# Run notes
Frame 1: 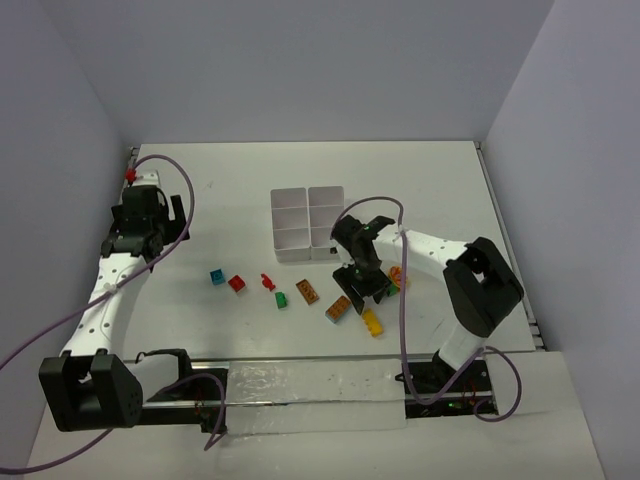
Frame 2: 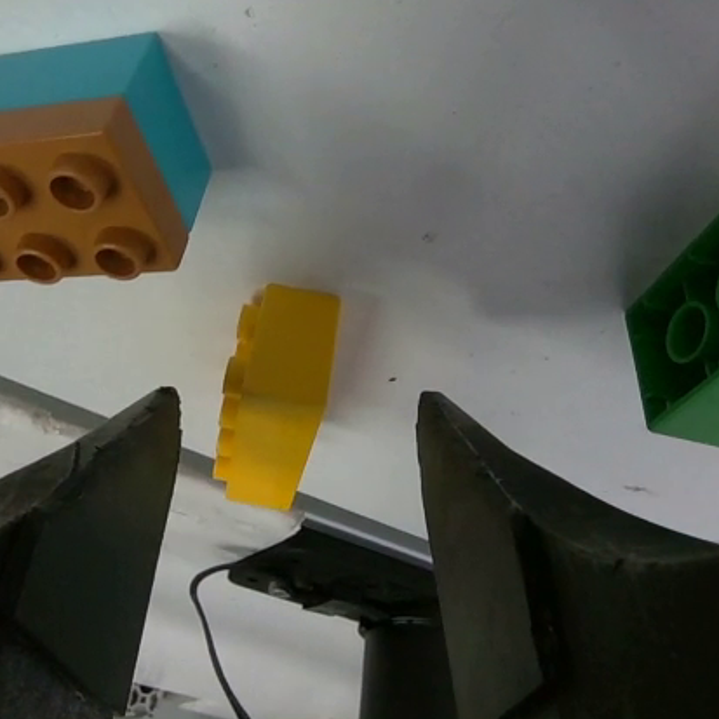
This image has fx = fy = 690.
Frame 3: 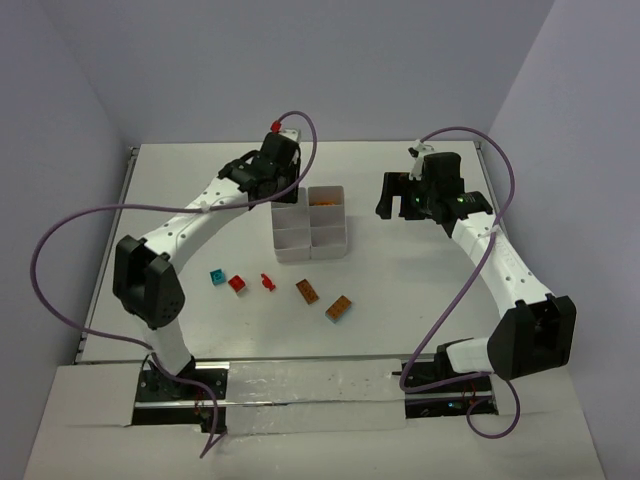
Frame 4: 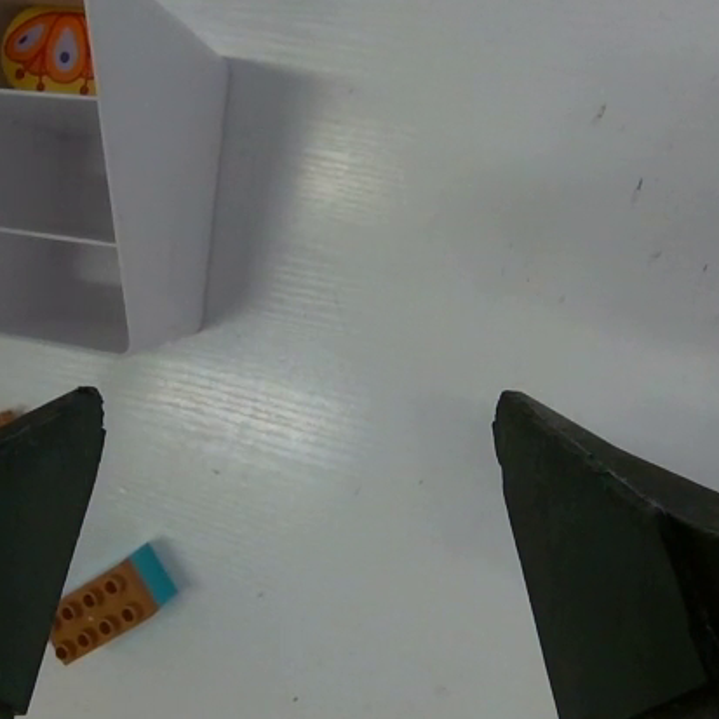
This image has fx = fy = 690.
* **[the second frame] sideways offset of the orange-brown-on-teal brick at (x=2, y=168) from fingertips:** 5 centimeters left
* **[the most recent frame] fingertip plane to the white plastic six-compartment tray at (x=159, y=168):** 14 centimeters
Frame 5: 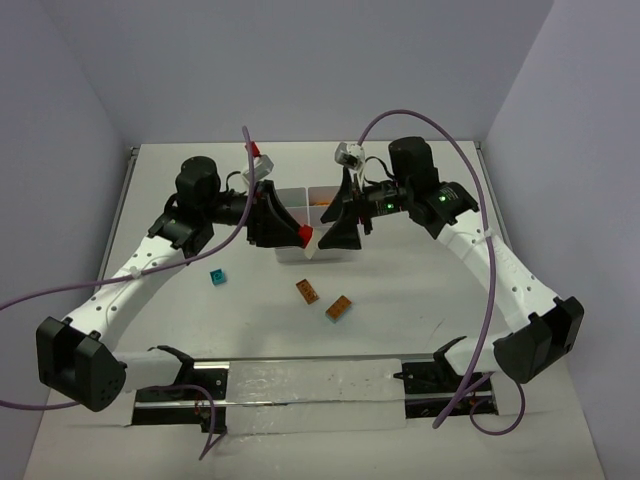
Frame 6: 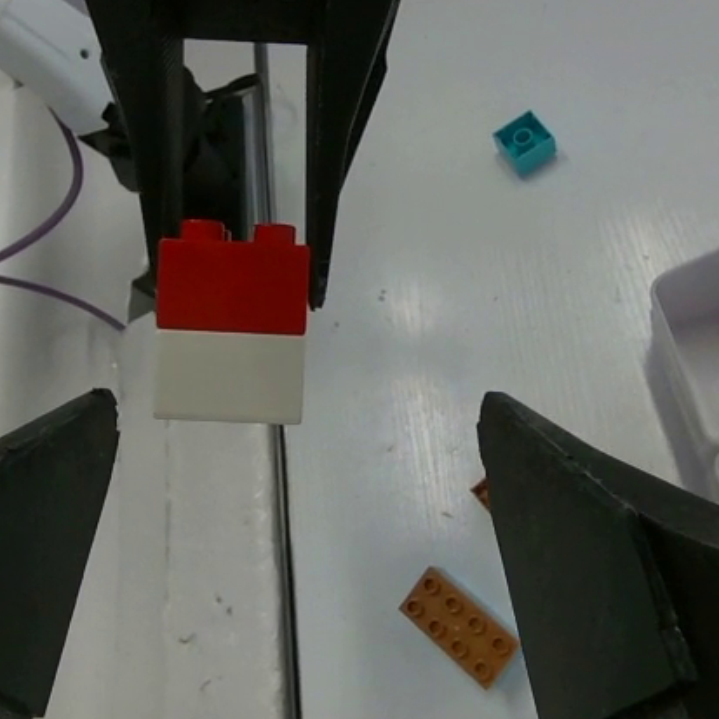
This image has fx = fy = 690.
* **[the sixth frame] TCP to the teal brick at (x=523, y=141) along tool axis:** 34 centimeters
